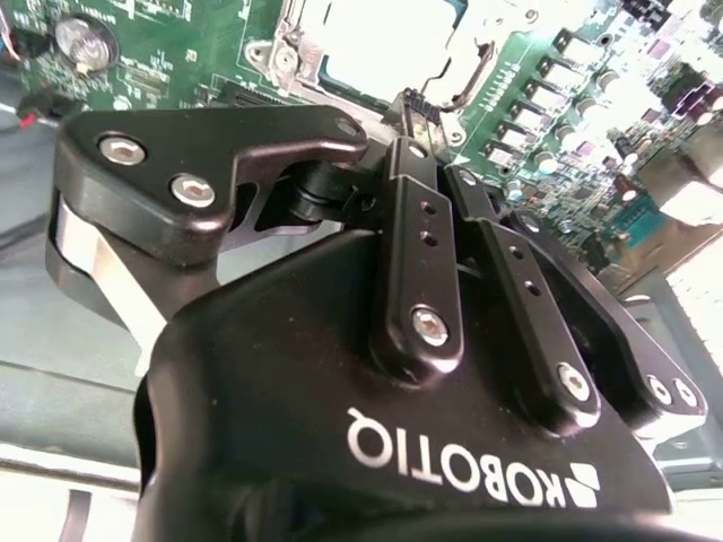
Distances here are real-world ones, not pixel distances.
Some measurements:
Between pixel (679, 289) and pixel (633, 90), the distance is 3.7 in.
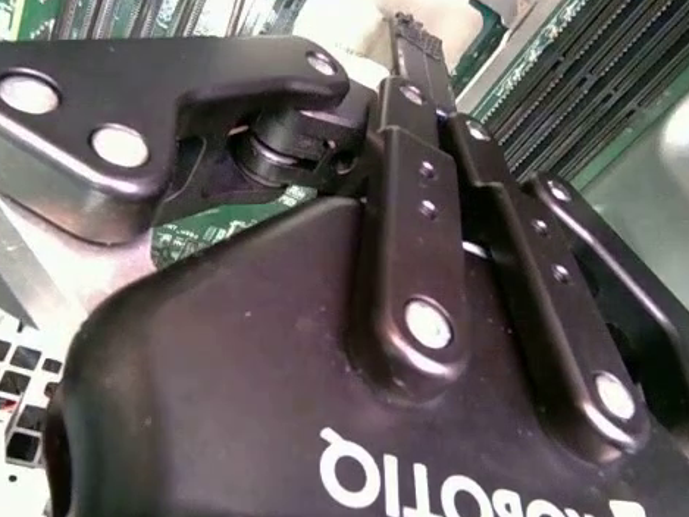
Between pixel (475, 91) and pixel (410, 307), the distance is 4.9 in.
